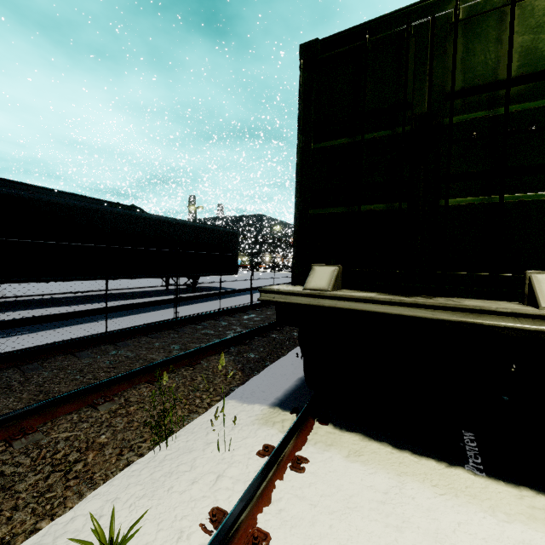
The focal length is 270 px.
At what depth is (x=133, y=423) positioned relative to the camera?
290 cm

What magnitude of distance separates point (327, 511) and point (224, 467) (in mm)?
828

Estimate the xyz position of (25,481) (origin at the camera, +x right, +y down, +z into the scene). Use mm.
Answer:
(-1915, 1624, 2117)

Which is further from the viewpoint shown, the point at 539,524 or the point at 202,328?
the point at 202,328

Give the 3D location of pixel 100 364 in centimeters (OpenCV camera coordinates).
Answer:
(-278, 148, 440)

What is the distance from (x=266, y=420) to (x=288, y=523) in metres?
1.15

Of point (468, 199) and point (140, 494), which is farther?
point (468, 199)

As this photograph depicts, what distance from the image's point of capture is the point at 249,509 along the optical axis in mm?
1669

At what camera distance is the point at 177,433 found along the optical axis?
2836 millimetres

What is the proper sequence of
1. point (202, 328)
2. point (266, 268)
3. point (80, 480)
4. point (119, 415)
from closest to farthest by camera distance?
1. point (80, 480)
2. point (119, 415)
3. point (202, 328)
4. point (266, 268)

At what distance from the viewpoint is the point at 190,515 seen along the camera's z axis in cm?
177

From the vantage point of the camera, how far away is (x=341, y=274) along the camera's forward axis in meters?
2.85

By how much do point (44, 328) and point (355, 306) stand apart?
9.72 meters

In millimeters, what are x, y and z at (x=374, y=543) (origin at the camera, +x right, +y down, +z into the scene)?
(610, 1627, 1635)

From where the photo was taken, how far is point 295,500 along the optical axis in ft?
6.21

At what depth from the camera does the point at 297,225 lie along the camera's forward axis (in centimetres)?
306

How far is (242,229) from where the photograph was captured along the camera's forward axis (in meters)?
76.4

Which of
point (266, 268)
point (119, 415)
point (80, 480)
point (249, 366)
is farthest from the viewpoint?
point (266, 268)

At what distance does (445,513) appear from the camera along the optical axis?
1860 millimetres

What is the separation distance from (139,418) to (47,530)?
120 cm

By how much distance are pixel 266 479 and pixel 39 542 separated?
1455mm

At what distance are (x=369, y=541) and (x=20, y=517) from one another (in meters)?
2.33

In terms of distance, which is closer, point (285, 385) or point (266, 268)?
point (285, 385)
